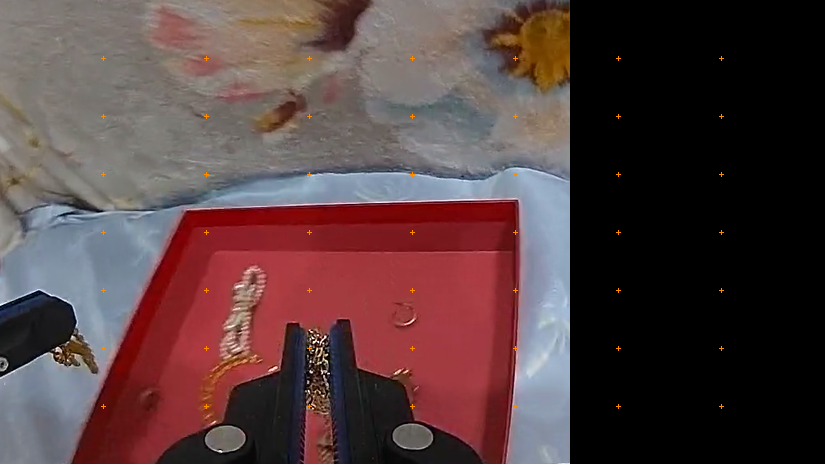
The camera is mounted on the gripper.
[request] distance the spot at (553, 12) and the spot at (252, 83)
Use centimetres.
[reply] 20.8 centimetres
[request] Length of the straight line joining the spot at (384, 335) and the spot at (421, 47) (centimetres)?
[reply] 17.7 centimetres
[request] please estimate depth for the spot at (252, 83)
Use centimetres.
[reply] 34.9 centimetres
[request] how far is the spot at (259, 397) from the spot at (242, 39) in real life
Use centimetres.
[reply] 27.2 centimetres
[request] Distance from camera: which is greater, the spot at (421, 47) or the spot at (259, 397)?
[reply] The spot at (421, 47)
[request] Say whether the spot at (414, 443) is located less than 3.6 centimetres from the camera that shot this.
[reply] No
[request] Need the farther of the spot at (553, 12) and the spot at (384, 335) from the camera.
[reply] The spot at (384, 335)
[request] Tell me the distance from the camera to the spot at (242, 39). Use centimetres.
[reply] 31.6 centimetres
